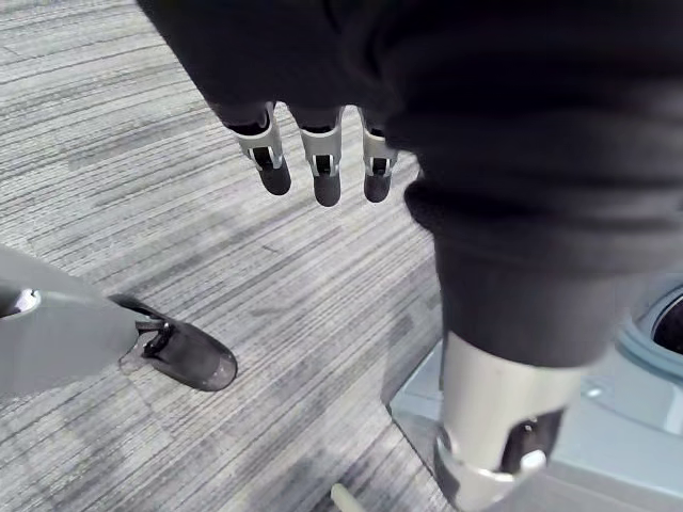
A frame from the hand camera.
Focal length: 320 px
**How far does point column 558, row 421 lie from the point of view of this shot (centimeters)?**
about 7.3 cm

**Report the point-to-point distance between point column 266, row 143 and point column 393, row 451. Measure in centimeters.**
about 58.3 cm

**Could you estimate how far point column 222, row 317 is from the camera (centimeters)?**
about 48.3 cm

